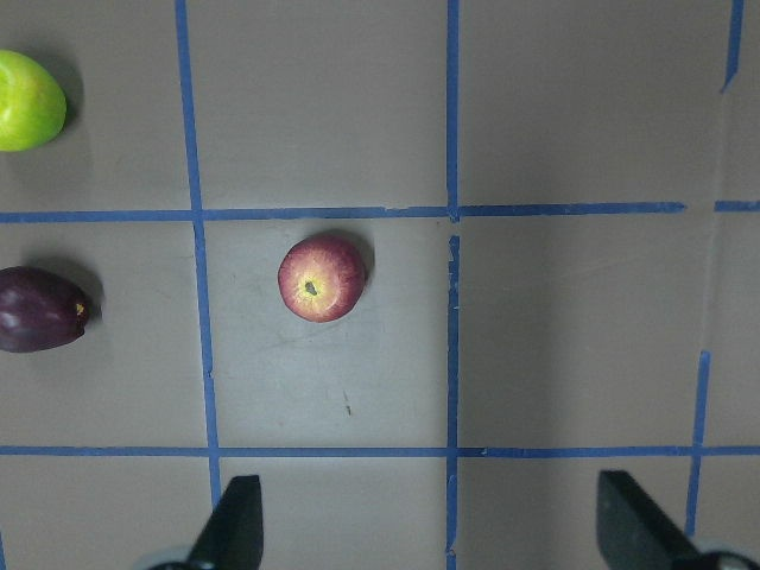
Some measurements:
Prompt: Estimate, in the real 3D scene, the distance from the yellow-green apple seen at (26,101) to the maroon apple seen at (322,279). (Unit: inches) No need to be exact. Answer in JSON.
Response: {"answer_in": 11}

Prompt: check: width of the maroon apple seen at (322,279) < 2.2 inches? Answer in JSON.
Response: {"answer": false}

